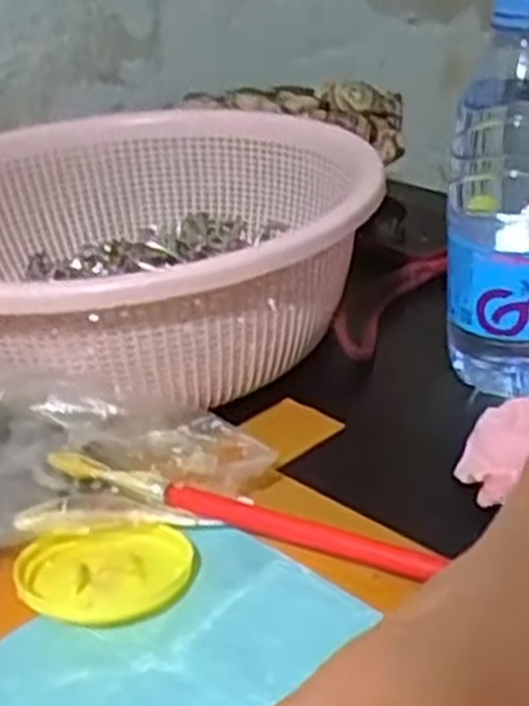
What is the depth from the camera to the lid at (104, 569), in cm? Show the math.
Opposite edges: (14, 590), (196, 564)
Actual span across the view: about 7.2 cm
Span in the image = sqrt((196 - 14)^2 + (590 - 564)^2) = 184 px
Focal length: about 940 px
Distance from the camera = focal length * actual span / span in the image = 940 * 7.2 / 184 = 36.8 cm
